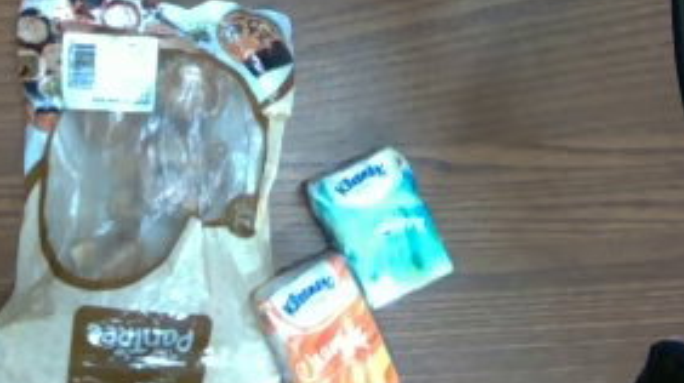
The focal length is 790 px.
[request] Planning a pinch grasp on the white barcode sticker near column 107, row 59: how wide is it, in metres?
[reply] 0.046 m
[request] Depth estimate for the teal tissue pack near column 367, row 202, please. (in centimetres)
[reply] 41.3 cm
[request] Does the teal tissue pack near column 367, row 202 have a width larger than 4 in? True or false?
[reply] false
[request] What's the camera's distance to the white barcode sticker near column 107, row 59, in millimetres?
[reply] 410 mm
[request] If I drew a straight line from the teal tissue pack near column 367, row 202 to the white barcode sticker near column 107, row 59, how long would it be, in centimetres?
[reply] 15.4 cm
